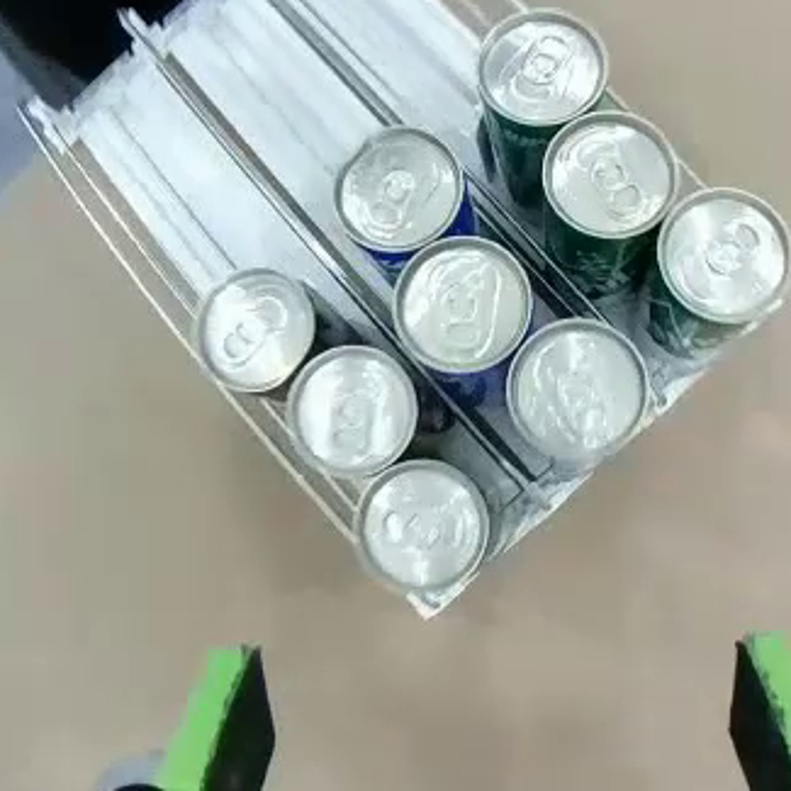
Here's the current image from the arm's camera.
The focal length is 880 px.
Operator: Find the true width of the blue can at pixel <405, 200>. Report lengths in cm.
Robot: Approximately 5.1 centimetres.
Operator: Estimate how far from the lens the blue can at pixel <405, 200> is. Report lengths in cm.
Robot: Estimated at 32.8 centimetres.
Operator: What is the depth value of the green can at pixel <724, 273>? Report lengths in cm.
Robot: Somewhere near 31.5 centimetres.
